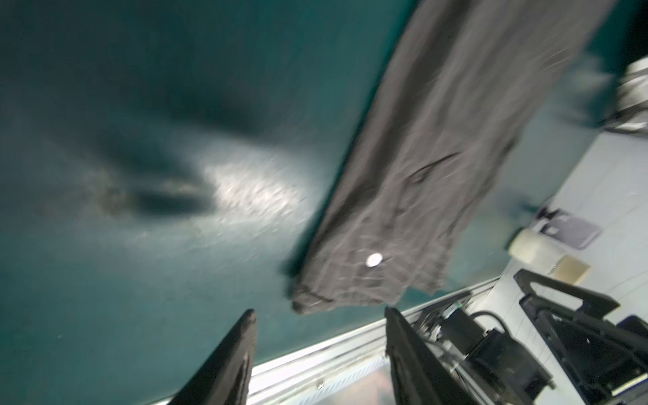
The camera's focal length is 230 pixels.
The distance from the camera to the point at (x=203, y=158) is 103 millimeters.
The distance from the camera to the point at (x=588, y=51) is 258 millimeters.
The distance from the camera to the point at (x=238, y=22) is 87 millimeters.
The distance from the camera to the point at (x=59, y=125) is 75 millimeters.
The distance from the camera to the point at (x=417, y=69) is 133 millimeters.
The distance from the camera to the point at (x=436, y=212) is 217 millimeters.
